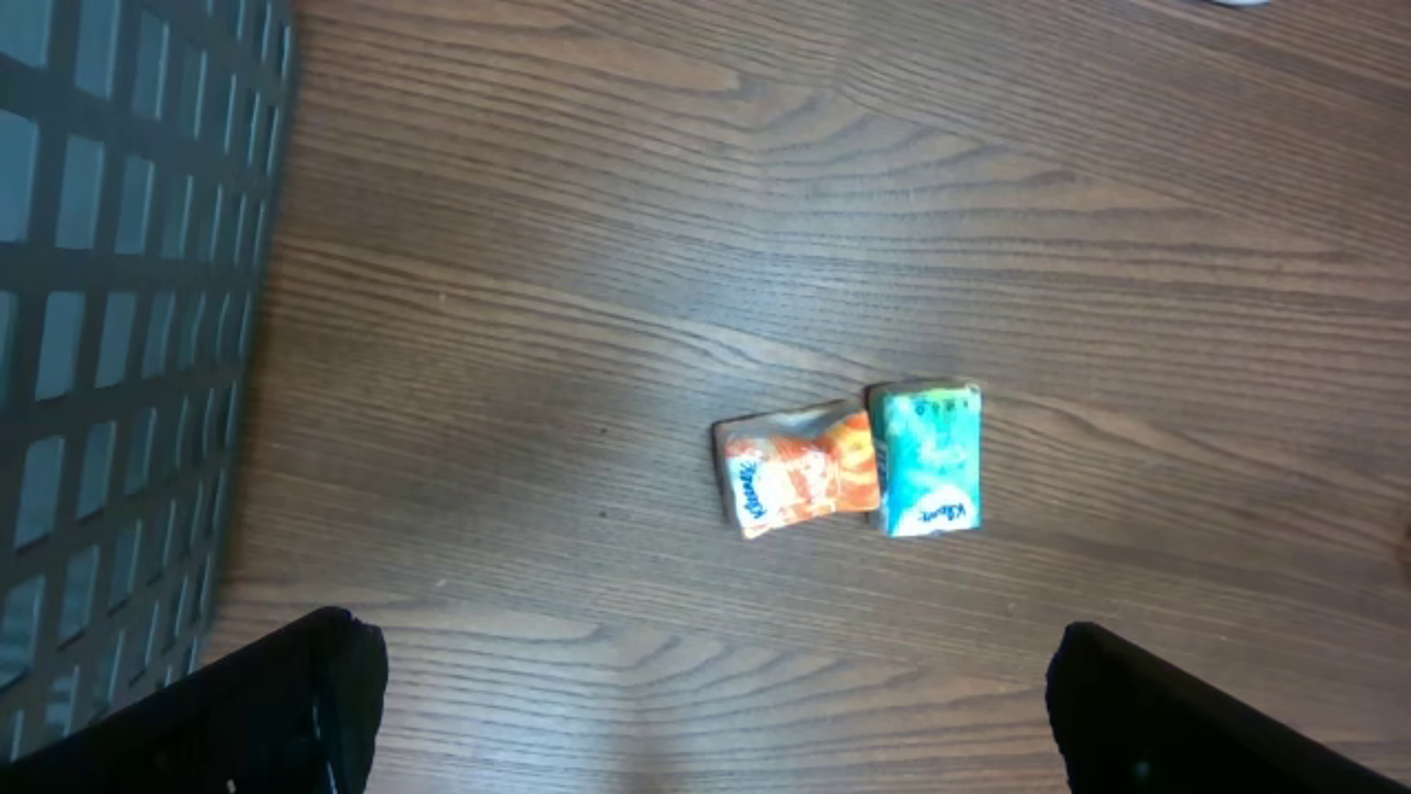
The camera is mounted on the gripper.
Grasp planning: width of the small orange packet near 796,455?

about 0.074 m

